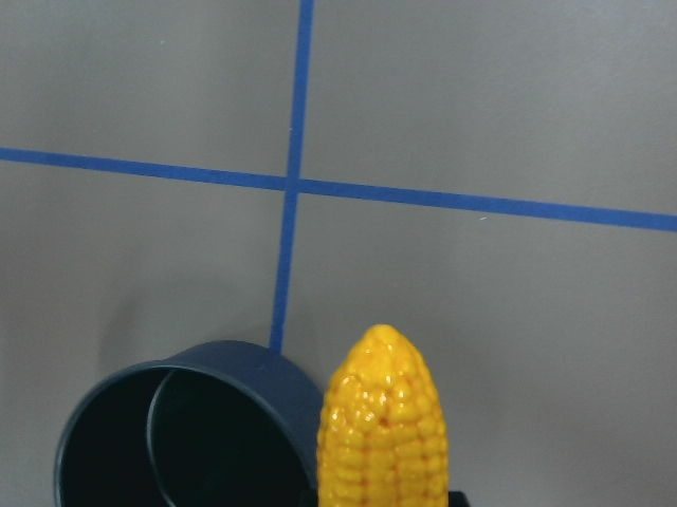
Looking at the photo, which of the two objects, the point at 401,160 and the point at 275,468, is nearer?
the point at 401,160

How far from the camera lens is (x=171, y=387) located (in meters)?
0.376

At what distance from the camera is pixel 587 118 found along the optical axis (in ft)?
1.011

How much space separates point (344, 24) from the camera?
0.337 meters

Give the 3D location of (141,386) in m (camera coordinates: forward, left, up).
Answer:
(0.357, 0.144, -0.098)

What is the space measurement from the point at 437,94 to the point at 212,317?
0.228 metres

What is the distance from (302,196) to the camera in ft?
1.148

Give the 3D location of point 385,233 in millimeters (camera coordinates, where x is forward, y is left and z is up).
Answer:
(339, -33, 12)

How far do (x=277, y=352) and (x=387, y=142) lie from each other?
0.171 metres

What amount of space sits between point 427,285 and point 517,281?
0.192ft

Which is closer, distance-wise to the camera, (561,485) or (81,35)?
(561,485)

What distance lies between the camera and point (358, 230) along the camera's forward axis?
34.3cm

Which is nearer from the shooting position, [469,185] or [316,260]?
[469,185]

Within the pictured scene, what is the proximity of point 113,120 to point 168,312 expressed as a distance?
0.506 ft

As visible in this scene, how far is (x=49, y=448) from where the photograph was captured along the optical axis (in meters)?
0.406

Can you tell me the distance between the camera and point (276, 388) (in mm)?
297

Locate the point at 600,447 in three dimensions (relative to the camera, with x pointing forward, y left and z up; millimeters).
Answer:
(318, -171, -128)

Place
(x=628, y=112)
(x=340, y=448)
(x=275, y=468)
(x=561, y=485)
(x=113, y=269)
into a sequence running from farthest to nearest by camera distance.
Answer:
(x=113, y=269) → (x=275, y=468) → (x=561, y=485) → (x=628, y=112) → (x=340, y=448)

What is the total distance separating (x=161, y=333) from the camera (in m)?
0.379

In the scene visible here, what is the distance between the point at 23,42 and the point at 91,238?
168mm

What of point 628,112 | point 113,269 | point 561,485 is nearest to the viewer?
point 628,112

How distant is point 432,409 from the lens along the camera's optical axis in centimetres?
14.9

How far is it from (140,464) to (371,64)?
334mm
